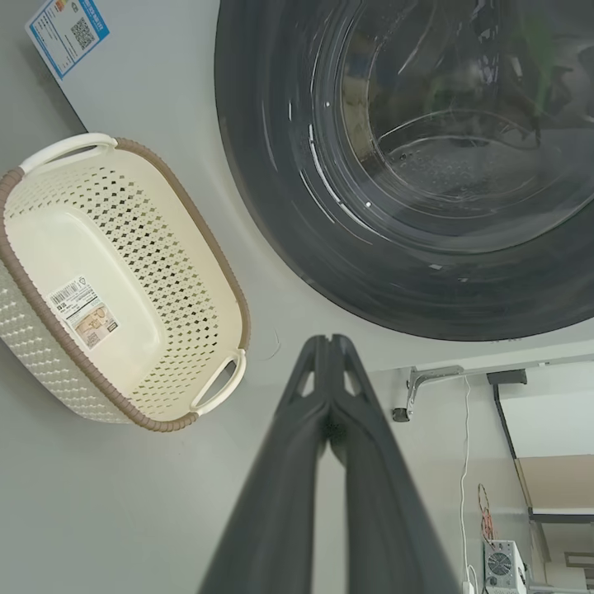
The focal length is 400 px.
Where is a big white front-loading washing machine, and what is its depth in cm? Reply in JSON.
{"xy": [493, 176], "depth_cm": 41.9}
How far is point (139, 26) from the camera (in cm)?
42.4
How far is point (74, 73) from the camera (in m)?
0.477
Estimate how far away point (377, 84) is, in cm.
41.3
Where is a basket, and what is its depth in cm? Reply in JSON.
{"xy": [97, 275], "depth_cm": 50.9}
